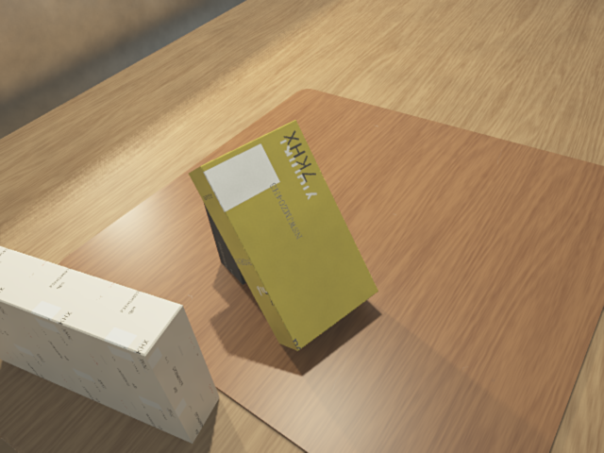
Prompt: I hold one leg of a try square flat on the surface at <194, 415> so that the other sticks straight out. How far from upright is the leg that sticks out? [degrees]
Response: 90 deg

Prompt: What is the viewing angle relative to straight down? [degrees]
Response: 48 deg

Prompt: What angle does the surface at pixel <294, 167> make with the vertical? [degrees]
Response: 37 deg

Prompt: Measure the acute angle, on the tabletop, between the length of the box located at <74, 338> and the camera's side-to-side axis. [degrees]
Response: 24 deg

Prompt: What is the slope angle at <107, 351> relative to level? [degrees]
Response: 90 deg

